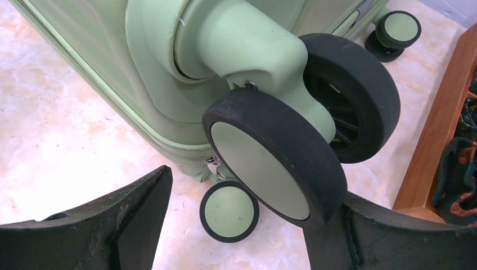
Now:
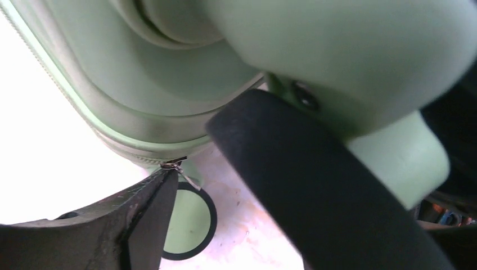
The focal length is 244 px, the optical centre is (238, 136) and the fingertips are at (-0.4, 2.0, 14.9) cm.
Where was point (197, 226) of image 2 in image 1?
[244, 214]
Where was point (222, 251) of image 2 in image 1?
[270, 233]
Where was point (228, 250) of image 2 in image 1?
[275, 231]
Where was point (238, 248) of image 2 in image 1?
[284, 229]
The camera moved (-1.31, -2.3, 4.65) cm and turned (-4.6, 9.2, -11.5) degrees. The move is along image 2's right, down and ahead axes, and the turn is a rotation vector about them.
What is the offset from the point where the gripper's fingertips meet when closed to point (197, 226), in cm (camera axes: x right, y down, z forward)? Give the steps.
Same point in image 1: (244, 214)
Lens distortion: small
Without the rotation = (244, 214) rotated by (4.6, -9.2, 11.5) degrees = (191, 190)
Shift in y = 190 − 226 = -36 px
Pixels from centre = 190 − 136 = 54 px
Depth = (focal length × move down − pixels from centre × move ahead) / shift = (244 × (-2.3) − 54 × 4.65) / (-36) = (-561.2 − 251.1) / (-36) = -812.3 / (-36) = 22.6 cm
Right of the camera = (x − centre x) × depth / focal length = (197 − 238) × 22.6 / 244 = -3.8 cm
Down from the camera = (y − centre y) × depth / focal length = (226 − 136) × 22.6 / 244 = 8.3 cm
From the fingertips = (right, down, depth) − fingertips = (-3.8, 8.3, 22.6) − (-0.4, 2.0, 14.9) = (-3.4, 6.3, 7.7) cm
Is that point where the fingertips would close? no
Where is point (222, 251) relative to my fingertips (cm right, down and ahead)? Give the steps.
Same point in image 1: (270, 233)
Lens distortion: small
Without the rotation = (270, 233) rotated by (4.6, -9.2, 11.5) degrees = (213, 211)
Shift in y = 211 − 251 = -40 px
Pixels from centre = 211 − 136 = 75 px
Depth = (focal length × move down − pixels from centre × move ahead) / shift = (244 × (-2.3) − 75 × 4.65) / (-40) = (-561.2 − 348.75) / (-40) = -909.95 / (-40) = 22.7 cm
Right of the camera = (x − centre x) × depth / focal length = (222 − 238) × 22.7 / 244 = -1.5 cm
Down from the camera = (y − centre y) × depth / focal length = (251 − 136) × 22.7 / 244 = 10.7 cm
From the fingertips = (right, down, depth) − fingertips = (-1.5, 10.7, 22.7) − (-0.4, 2.0, 14.9) = (-1.1, 8.7, 7.8) cm
Is that point where the fingertips would close? no
